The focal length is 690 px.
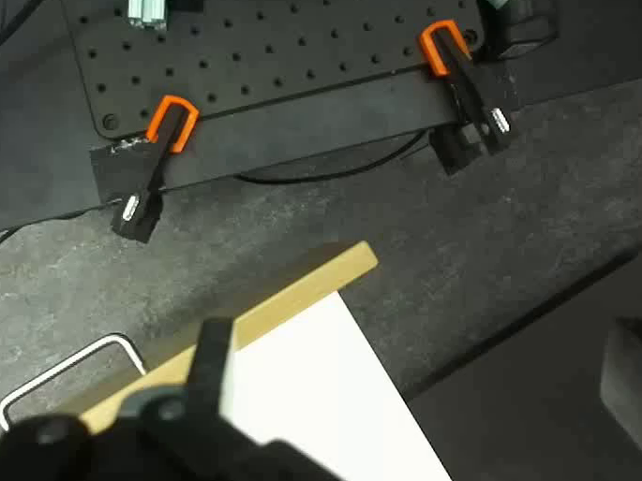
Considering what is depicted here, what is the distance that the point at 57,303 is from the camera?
48.39 inches

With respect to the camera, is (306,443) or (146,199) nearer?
(146,199)

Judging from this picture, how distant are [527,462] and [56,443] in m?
0.802

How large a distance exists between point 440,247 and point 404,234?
0.237 feet

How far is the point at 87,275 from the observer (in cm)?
123.7

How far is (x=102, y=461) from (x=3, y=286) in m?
1.234

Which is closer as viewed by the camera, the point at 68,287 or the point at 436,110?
the point at 436,110

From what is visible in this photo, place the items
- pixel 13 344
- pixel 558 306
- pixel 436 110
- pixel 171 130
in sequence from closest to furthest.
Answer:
pixel 171 130 < pixel 436 110 < pixel 13 344 < pixel 558 306

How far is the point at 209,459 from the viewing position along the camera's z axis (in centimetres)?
9.8

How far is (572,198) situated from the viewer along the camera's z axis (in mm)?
1342

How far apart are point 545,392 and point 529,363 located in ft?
0.422

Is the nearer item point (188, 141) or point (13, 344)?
point (188, 141)

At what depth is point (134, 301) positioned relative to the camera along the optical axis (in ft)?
4.098

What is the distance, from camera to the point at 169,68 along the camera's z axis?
1.636ft

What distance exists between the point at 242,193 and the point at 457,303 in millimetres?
457

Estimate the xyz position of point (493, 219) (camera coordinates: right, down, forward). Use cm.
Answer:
(32.4, -4.0, 132.3)

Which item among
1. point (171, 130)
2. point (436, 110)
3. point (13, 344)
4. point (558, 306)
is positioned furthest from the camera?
point (558, 306)

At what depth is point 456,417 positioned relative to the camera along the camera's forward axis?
1040 mm

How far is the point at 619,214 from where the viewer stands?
1.353 metres

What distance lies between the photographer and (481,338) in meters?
1.321

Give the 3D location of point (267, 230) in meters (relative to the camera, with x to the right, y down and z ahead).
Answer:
(-0.101, -0.018, 1.281)

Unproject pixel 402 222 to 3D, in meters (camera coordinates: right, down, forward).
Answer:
(0.151, -0.034, 1.304)

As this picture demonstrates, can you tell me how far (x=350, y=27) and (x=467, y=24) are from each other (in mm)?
94
